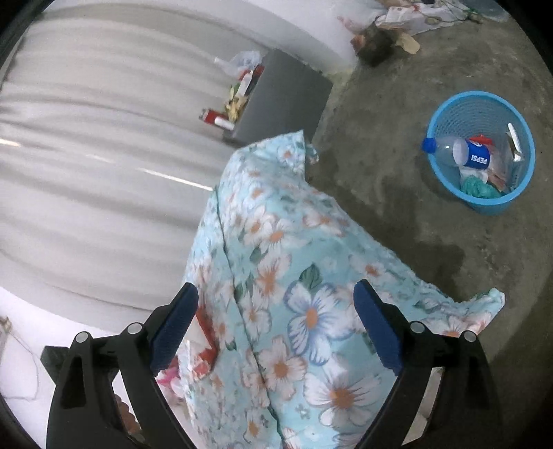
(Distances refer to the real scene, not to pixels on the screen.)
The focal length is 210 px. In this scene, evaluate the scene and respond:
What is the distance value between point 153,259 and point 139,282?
22.3 cm

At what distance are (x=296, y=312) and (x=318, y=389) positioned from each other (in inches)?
2.74

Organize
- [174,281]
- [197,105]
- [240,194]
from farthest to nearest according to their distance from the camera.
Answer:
[174,281] → [197,105] → [240,194]

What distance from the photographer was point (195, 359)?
30.0cm

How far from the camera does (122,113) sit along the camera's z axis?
0.83 m

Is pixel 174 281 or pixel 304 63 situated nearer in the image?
pixel 304 63

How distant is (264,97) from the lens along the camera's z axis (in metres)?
0.89

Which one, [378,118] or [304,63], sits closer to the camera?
[378,118]

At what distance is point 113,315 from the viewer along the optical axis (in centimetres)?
109.8

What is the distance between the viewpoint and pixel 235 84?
3.555 feet

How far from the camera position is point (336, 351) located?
0.427ft

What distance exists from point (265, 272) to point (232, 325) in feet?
0.30

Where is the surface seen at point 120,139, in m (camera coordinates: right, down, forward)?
(-0.853, -0.491, 0.862)

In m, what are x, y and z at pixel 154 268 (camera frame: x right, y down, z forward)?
(-0.801, 0.264, 1.229)

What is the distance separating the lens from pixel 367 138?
28.83 inches

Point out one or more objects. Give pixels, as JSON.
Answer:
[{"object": "Pepsi bottle", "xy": [458, 154]}, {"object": "blue mesh wastebasket", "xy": [464, 117]}]

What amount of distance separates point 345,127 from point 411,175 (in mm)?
423

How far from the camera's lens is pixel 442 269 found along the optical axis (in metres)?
0.42
